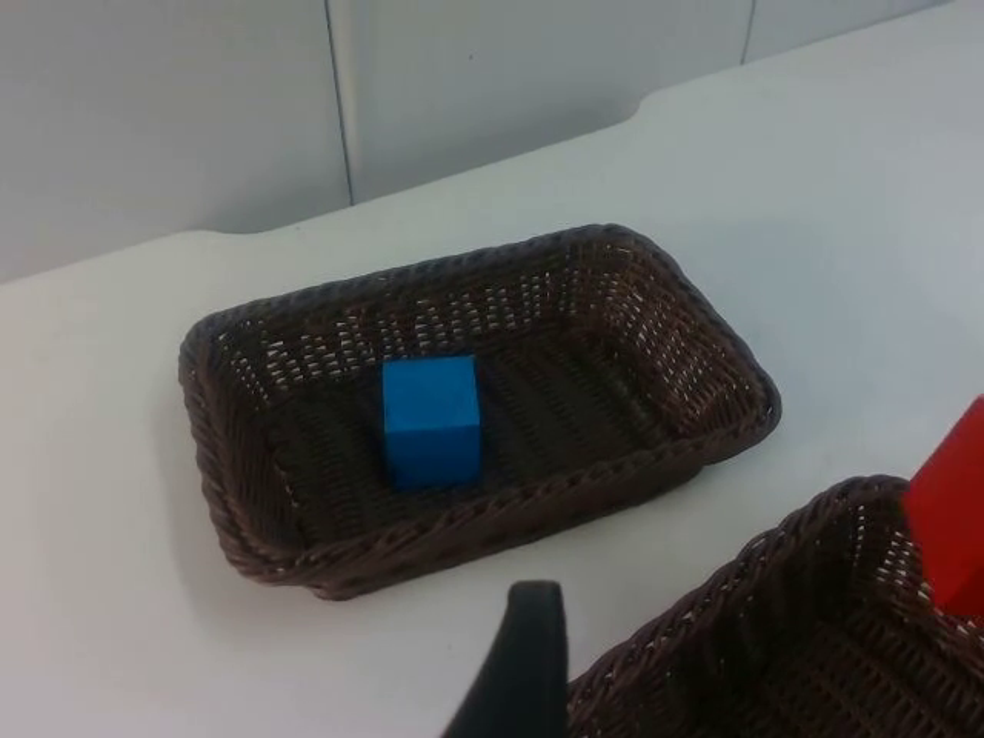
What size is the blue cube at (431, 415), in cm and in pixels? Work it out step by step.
Actual size ≈ 6.9 cm
Edges: (428, 358), (435, 484)
Apparent size = √((435 − 428)² + (484 − 358)²) = 126 px
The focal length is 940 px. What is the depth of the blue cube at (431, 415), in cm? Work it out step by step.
Distance from the camera = focal length × actual size / apparent size = 940 × 6.9 / 126 = 51.5 cm
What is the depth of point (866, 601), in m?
0.47
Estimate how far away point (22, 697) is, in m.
0.45
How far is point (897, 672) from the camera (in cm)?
45.0
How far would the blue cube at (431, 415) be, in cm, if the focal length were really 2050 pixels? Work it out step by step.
Distance from the camera = focal length × actual size / apparent size = 2050 × 6.9 / 126 = 112.3 cm
